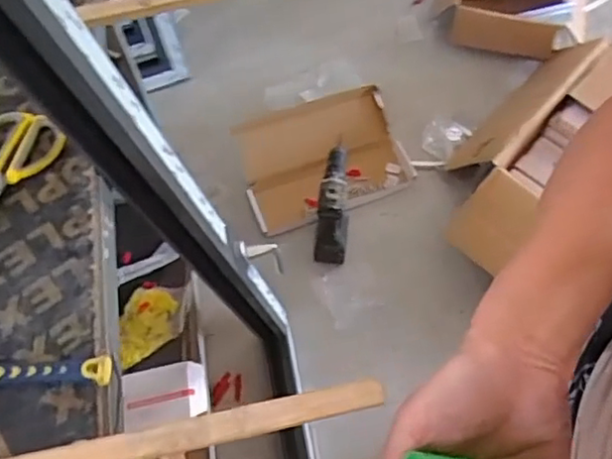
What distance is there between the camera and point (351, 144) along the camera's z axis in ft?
5.484

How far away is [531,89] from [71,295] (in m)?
1.379

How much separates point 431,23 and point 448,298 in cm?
87.1

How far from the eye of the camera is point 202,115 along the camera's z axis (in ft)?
6.113

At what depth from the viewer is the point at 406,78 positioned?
6.740 ft

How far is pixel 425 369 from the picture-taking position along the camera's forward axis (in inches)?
57.67

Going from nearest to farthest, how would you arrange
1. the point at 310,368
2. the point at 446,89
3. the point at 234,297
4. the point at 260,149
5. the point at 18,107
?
the point at 18,107 → the point at 234,297 → the point at 310,368 → the point at 260,149 → the point at 446,89

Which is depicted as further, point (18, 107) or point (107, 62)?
point (18, 107)

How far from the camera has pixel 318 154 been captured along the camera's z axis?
5.503 feet

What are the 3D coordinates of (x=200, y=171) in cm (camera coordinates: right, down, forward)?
(-27.8, -15.6, 165.7)

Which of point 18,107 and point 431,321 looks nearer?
point 18,107

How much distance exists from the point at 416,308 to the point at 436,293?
6.7cm

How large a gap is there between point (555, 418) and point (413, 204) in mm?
1340

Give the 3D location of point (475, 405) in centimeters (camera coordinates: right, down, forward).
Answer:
(8.5, 8.8, 31.1)

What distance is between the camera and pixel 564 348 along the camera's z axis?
32.8 centimetres

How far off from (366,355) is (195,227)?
2.347ft

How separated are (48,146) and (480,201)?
101.8 cm

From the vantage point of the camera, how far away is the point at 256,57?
6.095 ft

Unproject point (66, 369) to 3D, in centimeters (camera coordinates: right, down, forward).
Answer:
(-21.8, 12.8, 58.4)

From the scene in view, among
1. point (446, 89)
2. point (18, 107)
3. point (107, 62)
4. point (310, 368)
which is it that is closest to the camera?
point (107, 62)

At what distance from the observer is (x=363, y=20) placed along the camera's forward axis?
1.955 metres

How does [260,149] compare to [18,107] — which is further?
[260,149]

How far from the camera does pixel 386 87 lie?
6.736 feet
